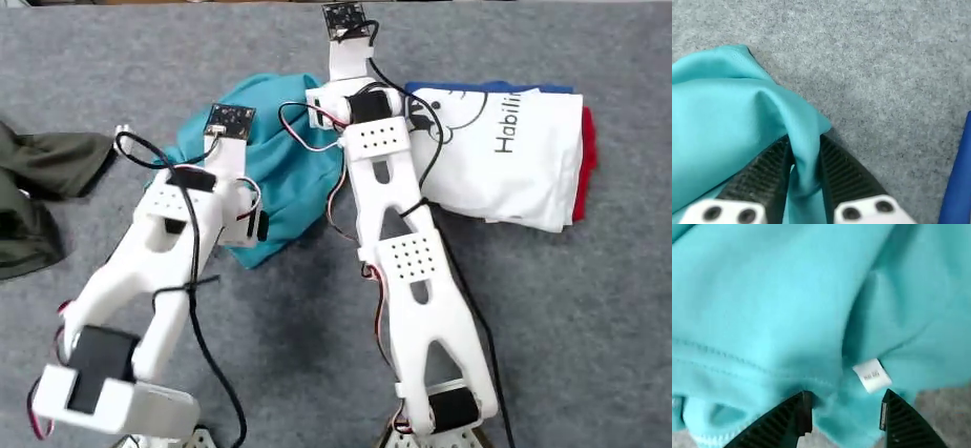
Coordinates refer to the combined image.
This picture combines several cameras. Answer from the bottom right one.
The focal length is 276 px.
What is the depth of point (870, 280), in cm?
12.0
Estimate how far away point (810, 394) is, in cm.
12.9
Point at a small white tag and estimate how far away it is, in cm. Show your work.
Pixel: (871, 375)
Edges: (865, 362), (881, 388)
Size in pixels = sqrt((881 - 865)^2 + (388 - 362)^2) = 31 px
Physical size: about 1.5 cm
Depth = focal length * physical size / size in pixels = 276 * 1.5 / 31 = 13.4 cm
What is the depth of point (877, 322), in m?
0.13
